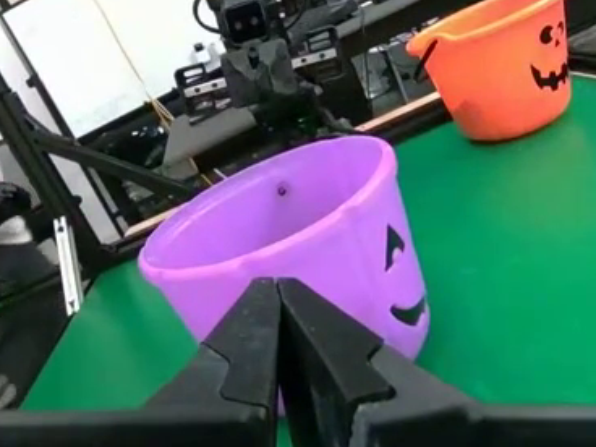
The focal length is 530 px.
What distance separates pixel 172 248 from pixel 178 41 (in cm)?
353.1

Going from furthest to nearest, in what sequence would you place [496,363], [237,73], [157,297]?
1. [157,297]
2. [237,73]
3. [496,363]

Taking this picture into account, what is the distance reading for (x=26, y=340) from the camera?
2.317ft

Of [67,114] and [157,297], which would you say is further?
[67,114]

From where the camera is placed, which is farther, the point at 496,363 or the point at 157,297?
the point at 157,297

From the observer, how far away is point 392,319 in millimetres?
317

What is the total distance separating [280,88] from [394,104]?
0.603 meters

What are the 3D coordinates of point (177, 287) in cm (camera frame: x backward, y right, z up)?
(-29.0, -6.8, -3.6)

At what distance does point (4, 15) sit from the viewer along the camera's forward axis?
342.9 centimetres

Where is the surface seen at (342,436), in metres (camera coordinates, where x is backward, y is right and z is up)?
(-0.066, 0.005, -0.026)

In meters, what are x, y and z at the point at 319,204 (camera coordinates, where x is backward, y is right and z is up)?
(-0.422, 0.015, 0.015)

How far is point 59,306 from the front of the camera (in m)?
0.760

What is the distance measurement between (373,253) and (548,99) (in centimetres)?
39.1

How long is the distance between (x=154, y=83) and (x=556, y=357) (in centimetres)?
372.1

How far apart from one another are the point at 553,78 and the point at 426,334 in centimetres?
34.5

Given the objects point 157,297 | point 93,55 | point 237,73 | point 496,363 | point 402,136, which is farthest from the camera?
point 93,55

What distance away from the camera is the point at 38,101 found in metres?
3.595

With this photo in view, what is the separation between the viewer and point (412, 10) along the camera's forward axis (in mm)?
1077

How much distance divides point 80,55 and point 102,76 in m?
0.217

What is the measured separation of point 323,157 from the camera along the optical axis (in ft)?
1.324

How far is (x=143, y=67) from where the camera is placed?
3.681 meters

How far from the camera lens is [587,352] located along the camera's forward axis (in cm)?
31.7

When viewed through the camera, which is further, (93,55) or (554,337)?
(93,55)
